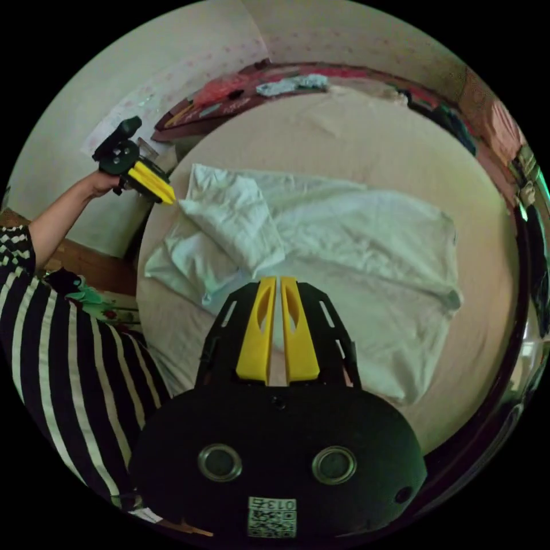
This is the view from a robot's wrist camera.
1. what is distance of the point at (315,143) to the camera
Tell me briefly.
Its depth is about 0.283 meters.
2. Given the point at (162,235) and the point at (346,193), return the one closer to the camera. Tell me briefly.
It's the point at (346,193).
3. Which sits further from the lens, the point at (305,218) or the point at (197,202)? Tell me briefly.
The point at (197,202) is deeper.
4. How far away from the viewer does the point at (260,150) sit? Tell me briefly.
Estimated at 0.316 meters.
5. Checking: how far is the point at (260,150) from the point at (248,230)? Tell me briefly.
About 0.236 meters apart.
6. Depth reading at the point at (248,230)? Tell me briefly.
About 0.264 meters.
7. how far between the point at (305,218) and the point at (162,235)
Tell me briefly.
0.360 meters
